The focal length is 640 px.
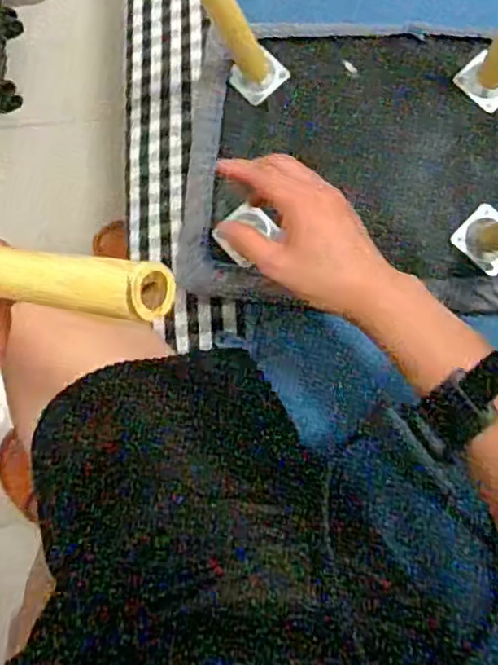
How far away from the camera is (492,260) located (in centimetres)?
55.0

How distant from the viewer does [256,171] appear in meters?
0.451

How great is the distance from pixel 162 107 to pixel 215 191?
0.132 metres

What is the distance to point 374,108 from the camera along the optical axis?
59.6cm

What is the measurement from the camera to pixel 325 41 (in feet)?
1.936

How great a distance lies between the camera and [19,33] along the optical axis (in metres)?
1.404

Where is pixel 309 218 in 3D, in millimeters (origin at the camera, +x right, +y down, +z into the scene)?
(43, -81, 434)

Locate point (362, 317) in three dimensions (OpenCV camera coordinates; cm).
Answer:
(7.6, -1.4, 42.5)

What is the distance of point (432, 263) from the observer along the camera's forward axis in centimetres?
58.3

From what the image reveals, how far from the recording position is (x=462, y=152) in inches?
22.44

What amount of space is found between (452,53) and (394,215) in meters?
0.167

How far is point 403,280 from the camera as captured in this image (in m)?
0.440

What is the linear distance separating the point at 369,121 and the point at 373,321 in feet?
0.887

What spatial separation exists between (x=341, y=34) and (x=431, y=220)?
0.204 m

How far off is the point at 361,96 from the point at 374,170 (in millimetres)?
76

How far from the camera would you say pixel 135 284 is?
284 millimetres

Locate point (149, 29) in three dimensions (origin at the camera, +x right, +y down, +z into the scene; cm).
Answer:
(-11.0, -33.3, 66.3)

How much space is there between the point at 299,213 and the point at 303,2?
311mm
